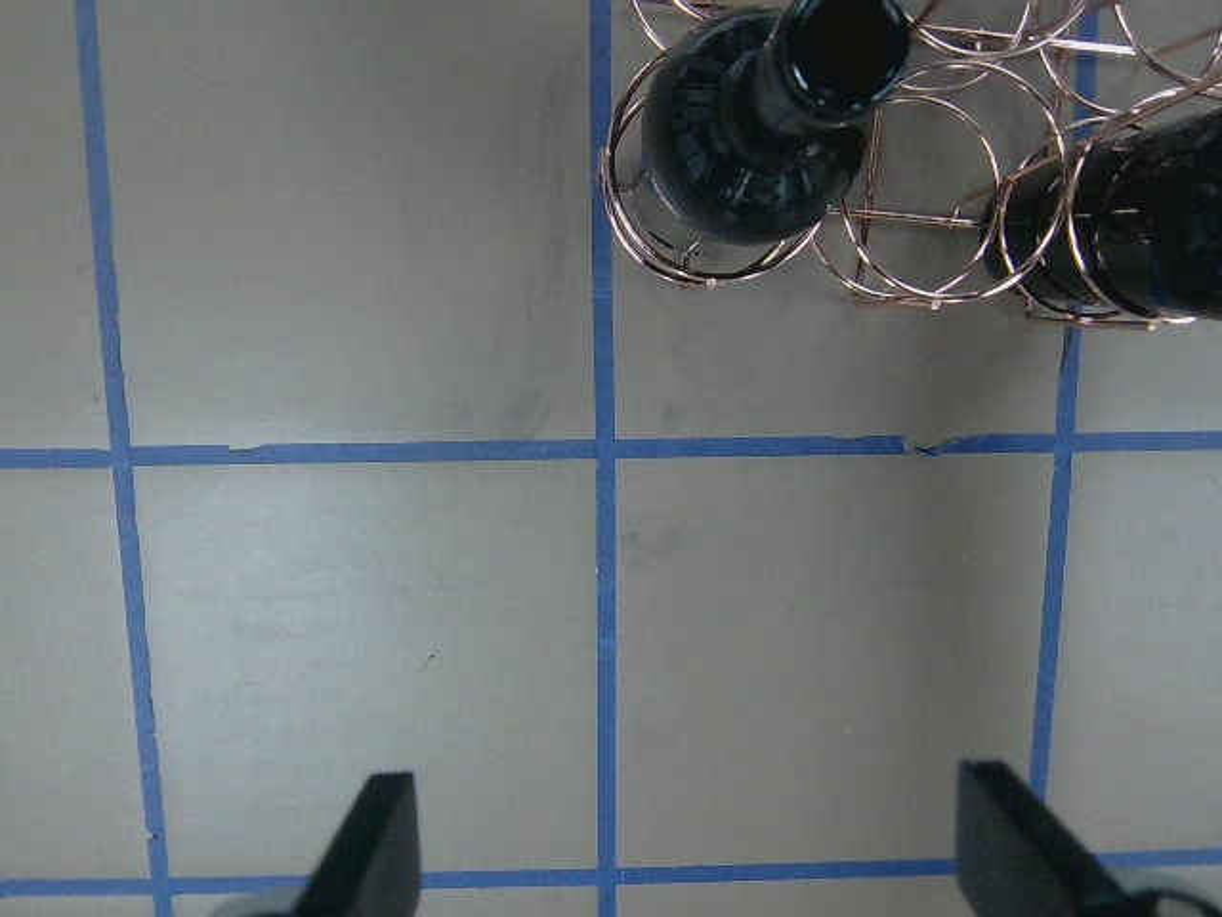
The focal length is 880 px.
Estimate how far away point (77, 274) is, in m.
0.428
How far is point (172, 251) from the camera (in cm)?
42.8
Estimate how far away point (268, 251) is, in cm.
42.9
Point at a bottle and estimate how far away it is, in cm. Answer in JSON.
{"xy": [753, 148], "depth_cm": 24.9}
